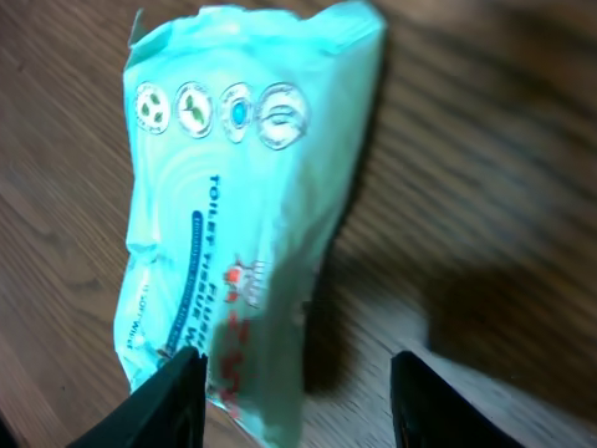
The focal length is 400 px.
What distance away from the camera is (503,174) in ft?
0.28

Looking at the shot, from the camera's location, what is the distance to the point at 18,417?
286 mm

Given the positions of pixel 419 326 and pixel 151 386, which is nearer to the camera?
pixel 151 386

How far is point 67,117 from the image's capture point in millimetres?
178

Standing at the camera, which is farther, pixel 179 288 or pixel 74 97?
pixel 74 97

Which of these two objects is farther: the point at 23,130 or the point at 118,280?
the point at 23,130

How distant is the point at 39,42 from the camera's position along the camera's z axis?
0.590 ft

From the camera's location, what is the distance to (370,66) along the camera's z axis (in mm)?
89

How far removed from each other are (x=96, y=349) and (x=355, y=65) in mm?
190

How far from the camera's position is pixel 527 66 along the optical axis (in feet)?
0.26

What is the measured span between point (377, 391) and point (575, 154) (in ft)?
0.26

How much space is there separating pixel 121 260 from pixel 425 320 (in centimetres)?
13.2

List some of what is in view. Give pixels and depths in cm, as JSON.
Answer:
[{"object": "packet", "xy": [240, 213], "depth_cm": 9.6}]

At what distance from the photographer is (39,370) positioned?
250mm

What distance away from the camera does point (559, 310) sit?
85 millimetres

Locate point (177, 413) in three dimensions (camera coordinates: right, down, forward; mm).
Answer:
(-23, 35, 76)

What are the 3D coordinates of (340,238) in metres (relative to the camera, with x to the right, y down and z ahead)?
(0.012, 0.004, 0.113)

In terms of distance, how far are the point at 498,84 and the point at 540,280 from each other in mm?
43
